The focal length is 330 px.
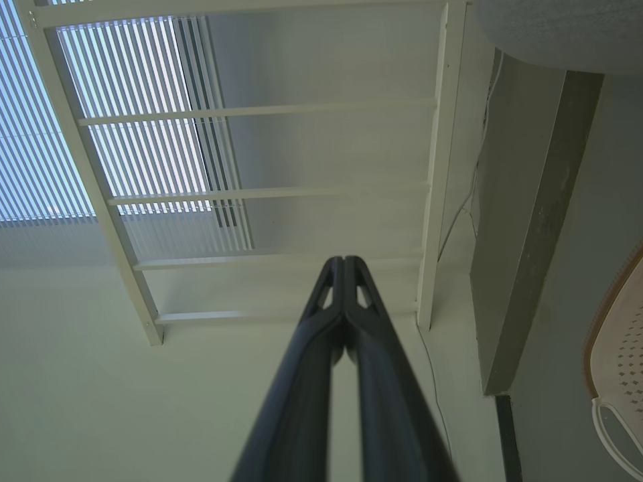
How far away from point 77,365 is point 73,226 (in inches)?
18.99

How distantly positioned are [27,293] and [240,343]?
785mm

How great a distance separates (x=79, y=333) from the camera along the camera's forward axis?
108.0cm

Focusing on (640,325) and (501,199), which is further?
(501,199)

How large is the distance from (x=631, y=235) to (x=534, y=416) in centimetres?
56.9

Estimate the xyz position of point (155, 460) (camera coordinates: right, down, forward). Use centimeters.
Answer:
(-47.2, 62.8, 93.3)

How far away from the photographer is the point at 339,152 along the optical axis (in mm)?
1009

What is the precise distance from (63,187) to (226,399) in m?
0.909

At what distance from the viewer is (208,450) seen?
0.931 meters

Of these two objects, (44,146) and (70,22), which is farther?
(44,146)

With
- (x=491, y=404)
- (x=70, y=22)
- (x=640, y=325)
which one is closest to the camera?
(x=640, y=325)

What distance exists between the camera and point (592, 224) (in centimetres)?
58.5

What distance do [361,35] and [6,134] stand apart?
115.2cm

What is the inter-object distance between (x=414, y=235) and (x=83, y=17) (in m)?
0.998

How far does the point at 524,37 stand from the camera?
0.278m

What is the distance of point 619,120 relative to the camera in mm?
507

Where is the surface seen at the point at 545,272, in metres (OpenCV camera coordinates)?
(0.523, 0.073, 0.733)

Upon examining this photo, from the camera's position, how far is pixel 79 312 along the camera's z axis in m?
1.104

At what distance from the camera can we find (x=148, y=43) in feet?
2.462

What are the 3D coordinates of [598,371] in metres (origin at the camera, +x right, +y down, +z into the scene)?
(0.391, 0.184, 0.433)

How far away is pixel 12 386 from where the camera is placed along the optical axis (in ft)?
3.393

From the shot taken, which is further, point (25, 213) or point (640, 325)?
point (25, 213)

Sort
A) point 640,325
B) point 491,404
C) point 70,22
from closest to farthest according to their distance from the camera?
1. point 640,325
2. point 70,22
3. point 491,404
